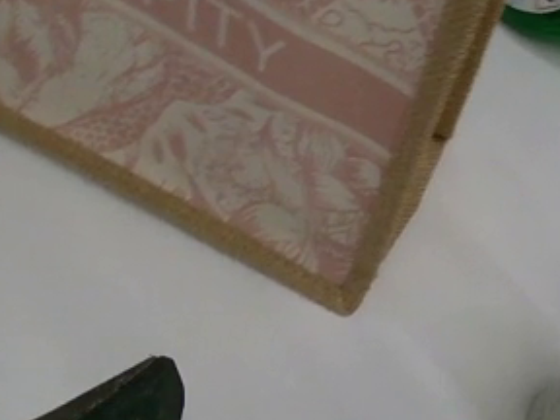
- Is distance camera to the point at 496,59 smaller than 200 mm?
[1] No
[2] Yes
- 1
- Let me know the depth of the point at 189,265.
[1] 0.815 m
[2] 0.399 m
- 2
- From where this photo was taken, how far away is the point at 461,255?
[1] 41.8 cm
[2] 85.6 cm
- 1
